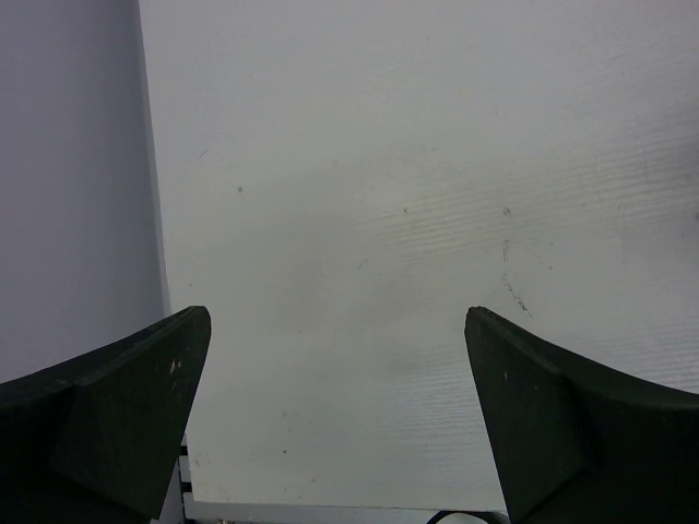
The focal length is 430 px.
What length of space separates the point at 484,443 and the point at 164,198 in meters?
0.294

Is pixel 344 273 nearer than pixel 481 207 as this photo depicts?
No

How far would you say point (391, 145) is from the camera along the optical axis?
26.8cm

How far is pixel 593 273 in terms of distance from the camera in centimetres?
22.4

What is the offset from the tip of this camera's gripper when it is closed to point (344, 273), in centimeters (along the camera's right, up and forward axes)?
(0.1, 1.3, 13.1)

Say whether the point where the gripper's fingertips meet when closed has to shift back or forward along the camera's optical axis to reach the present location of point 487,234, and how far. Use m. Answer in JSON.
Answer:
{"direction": "forward", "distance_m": 0.096}

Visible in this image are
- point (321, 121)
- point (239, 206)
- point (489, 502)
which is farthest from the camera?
point (239, 206)

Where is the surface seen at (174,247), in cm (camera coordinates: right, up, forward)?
(-14.2, 1.6, 33.8)

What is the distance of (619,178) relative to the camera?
219 mm

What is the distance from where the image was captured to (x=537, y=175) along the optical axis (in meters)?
0.235

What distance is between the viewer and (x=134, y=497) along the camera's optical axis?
0.098 m

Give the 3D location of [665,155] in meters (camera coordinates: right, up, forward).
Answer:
(0.157, 0.056, 0.212)

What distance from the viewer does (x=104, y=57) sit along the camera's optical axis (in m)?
0.373

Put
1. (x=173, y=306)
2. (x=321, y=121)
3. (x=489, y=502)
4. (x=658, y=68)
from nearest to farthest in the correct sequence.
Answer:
(x=658, y=68) < (x=489, y=502) < (x=321, y=121) < (x=173, y=306)

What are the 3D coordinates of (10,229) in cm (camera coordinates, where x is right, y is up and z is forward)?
(-23.6, 2.6, 29.0)

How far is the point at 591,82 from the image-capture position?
0.225m

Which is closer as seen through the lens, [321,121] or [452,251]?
[452,251]

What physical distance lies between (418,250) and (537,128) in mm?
95

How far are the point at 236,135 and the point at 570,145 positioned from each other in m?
0.223

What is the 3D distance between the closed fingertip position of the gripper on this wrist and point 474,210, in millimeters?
135

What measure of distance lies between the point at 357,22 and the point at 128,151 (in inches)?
8.88

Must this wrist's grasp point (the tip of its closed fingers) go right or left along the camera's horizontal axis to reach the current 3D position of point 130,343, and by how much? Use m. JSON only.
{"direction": "left", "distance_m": 0.049}

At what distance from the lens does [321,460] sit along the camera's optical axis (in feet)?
0.939

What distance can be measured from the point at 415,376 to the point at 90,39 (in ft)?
1.275

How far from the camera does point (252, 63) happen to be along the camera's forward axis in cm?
30.9

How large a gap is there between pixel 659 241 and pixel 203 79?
1.054ft

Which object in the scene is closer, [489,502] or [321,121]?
[489,502]
